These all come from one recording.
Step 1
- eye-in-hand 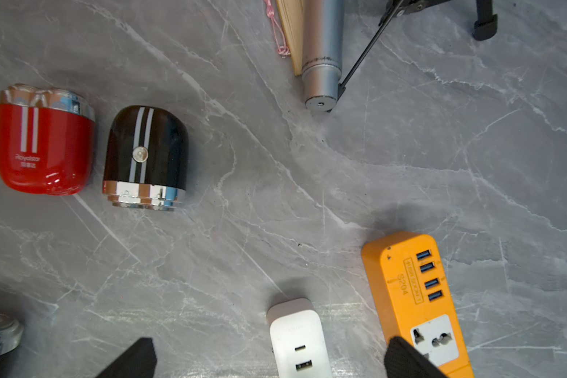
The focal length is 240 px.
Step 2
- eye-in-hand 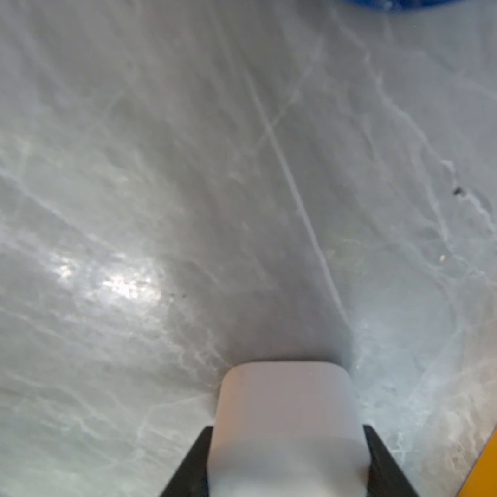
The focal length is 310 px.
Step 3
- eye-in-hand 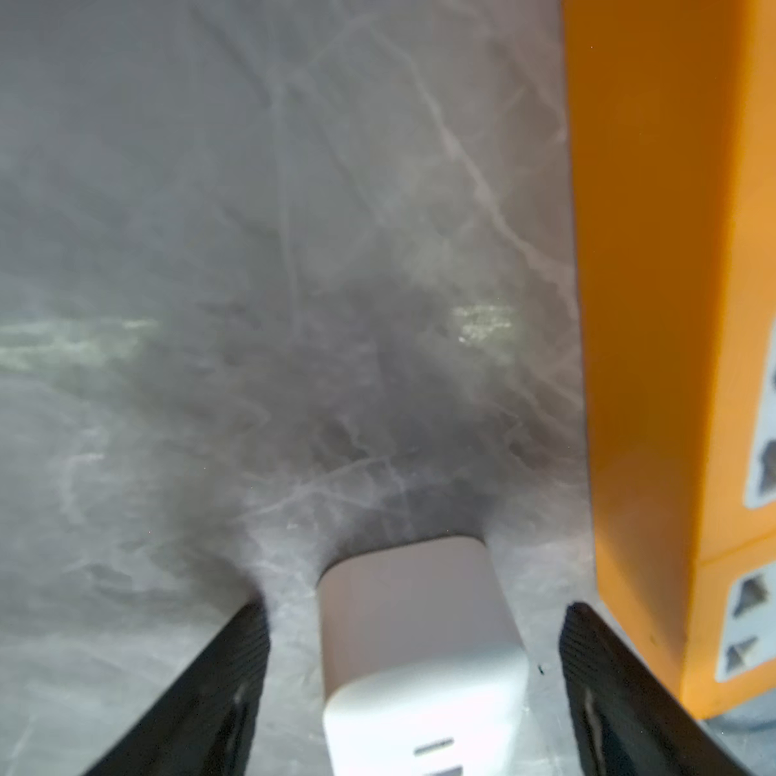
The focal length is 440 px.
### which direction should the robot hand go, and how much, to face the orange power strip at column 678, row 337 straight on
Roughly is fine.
Right by 0.04 m / up by 0.07 m.

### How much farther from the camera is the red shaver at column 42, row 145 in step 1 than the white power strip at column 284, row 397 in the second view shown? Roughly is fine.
0.08 m.

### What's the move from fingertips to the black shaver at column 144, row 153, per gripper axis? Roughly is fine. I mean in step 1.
Left by 0.09 m / up by 0.05 m / forward by 0.11 m.

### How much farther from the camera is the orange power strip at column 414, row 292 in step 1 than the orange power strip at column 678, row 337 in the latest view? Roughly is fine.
0.13 m.

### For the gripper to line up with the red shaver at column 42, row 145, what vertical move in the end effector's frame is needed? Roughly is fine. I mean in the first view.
Up by 0.05 m.

